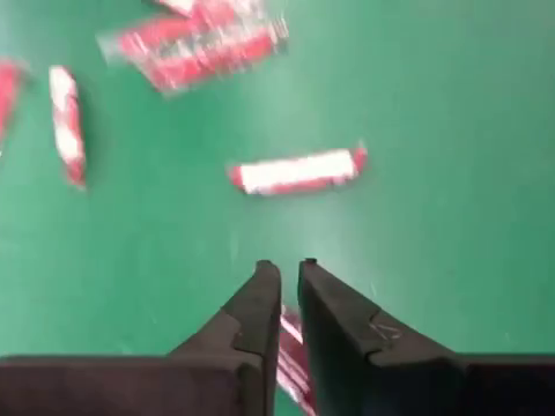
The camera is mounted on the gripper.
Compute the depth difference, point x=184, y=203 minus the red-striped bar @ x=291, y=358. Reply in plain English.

The gap is 2.9cm.

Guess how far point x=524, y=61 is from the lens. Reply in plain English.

The camera is 24.8cm from point x=524, y=61.

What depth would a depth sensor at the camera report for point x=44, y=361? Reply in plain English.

Roughly 3.4cm.

